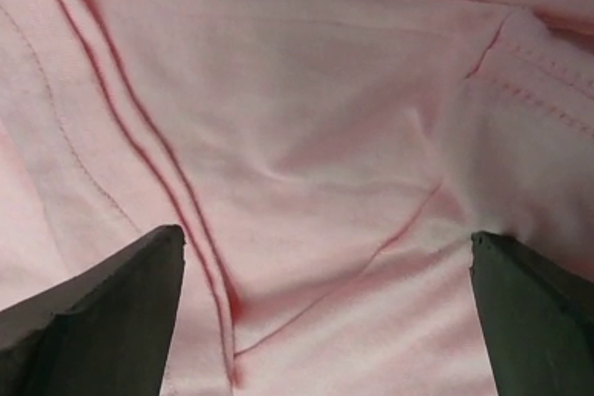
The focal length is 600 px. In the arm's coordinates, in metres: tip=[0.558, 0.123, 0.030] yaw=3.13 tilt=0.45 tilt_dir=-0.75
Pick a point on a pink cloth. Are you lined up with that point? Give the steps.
Pink cloth: at (390, 82)
Going straight down, the gripper lands at: (328, 226)
Offset right in the image ≈ 0.014 m
Offset up in the image ≈ 0.041 m
Image right, in the arm's axes = (cos(yaw), sin(yaw)) = (cos(3.13), sin(3.13)) = (-1.000, 0.012)
Image up, in the arm's axes = (-sin(yaw), cos(yaw)) = (-0.012, -1.000)
Move = offset right × image right + offset up × image up = 0.014 × (-1.000, 0.012) + 0.041 × (-0.012, -1.000) = (-0.014, -0.041) m
Target = tip + move = (0.558, 0.123) + (-0.014, -0.041) = (0.544, 0.082) m
Distance to move = √((-0.014)² + (-0.041)²) = 0.043 m
Lined up (within 0.02 m)? 0.043 ≥ 0.02, so no
